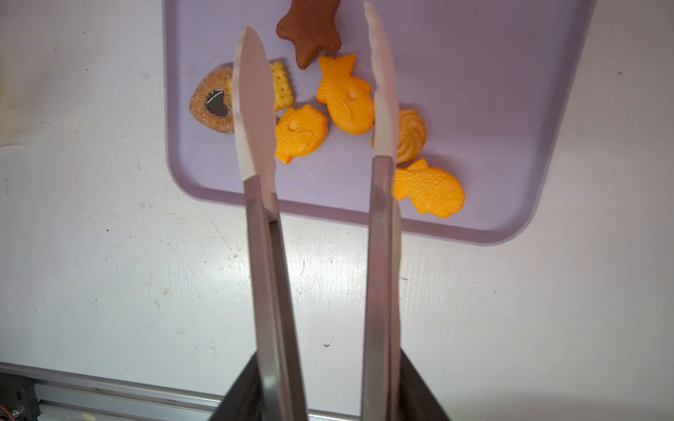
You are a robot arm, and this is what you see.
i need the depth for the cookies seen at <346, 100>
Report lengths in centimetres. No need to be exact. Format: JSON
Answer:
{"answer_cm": 20}
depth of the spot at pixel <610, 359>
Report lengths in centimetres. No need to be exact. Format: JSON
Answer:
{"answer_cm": 23}
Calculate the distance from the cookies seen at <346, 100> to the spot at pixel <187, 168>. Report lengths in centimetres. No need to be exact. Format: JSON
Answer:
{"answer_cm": 16}
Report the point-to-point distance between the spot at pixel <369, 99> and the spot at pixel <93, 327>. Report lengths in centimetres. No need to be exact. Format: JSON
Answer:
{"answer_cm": 38}
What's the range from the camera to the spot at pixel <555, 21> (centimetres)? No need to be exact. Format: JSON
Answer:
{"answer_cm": 19}
